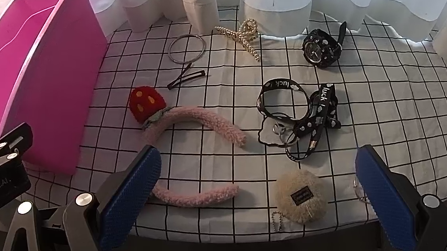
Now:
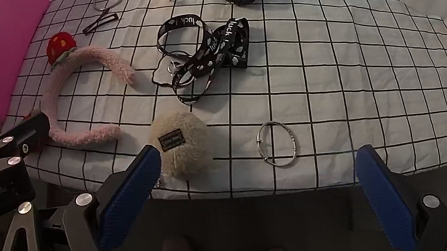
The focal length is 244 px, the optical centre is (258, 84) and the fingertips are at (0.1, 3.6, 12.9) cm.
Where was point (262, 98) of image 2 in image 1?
[352, 151]
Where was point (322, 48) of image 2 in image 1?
[389, 106]
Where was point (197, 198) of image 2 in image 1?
[309, 235]
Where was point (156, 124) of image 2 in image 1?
[283, 183]
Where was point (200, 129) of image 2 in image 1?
[319, 183]
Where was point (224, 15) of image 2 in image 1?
[310, 78]
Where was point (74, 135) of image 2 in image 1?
[192, 196]
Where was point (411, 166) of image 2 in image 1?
out of view
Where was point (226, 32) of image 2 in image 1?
[321, 97]
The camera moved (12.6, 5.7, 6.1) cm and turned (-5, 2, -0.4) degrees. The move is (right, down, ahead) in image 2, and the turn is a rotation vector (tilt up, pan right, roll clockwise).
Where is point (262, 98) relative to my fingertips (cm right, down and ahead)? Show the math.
In image 1: (352, 151)
Lens distortion: too large to triangulate
Estimated depth ≈ 29.2 cm
Right of the camera = (x - centre x) · depth / focal length = (262 - 258) · 29.2 / 244 = 0.5 cm
Down from the camera = (y - centre y) · depth / focal length = (98 - 84) · 29.2 / 244 = 1.7 cm
From the fingertips = (right, down, depth) - fingertips = (0.5, 1.7, 29.2) - (0.1, 3.6, 12.9) = (0.4, -1.9, 16.3) cm
Between the fingers? no
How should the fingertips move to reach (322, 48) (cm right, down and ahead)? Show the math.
In image 1: (389, 106)
Lens distortion: too large to triangulate
Estimated depth ≈ 33.0 cm
Right of the camera ≈ 8.8 cm
Down from the camera ≈ -5.0 cm
From the fingertips = (right, down, depth) - fingertips = (8.8, -5.0, 33.0) - (0.1, 3.6, 12.9) = (8.7, -8.6, 20.1) cm
Between the fingers? no
